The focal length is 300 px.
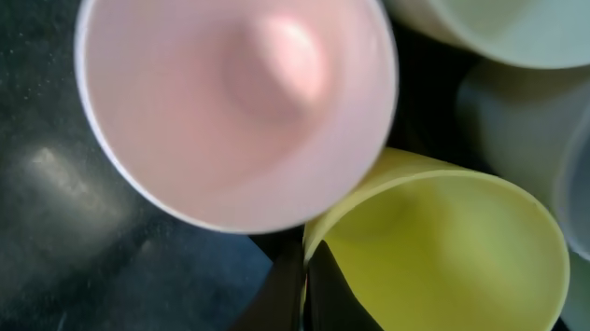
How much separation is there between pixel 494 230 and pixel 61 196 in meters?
0.227

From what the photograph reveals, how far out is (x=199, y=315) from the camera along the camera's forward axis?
0.214 metres

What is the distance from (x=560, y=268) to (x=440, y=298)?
4.3cm

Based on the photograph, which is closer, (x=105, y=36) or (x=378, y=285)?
(x=105, y=36)

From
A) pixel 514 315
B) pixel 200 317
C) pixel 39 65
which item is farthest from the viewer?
pixel 200 317

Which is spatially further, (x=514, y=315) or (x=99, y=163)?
(x=99, y=163)

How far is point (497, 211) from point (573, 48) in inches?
2.13

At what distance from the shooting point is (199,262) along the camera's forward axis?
19.9cm

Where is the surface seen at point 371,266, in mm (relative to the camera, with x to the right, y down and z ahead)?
(35, 47, 141)

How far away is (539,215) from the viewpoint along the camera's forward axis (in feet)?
0.297

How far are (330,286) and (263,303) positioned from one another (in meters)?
0.017

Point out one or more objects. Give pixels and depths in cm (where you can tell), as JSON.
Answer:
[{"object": "pink cup", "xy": [238, 101]}, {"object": "yellow cup", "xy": [435, 250], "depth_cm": 13.3}]

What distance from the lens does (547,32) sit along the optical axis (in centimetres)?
7.3

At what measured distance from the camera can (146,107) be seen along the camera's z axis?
3.40 inches

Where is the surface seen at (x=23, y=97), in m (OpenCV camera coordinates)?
(-0.148, -0.037, 0.161)

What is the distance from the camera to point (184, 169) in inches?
3.44

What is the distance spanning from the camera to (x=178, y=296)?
0.208 m

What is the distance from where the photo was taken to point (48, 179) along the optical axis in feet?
0.581
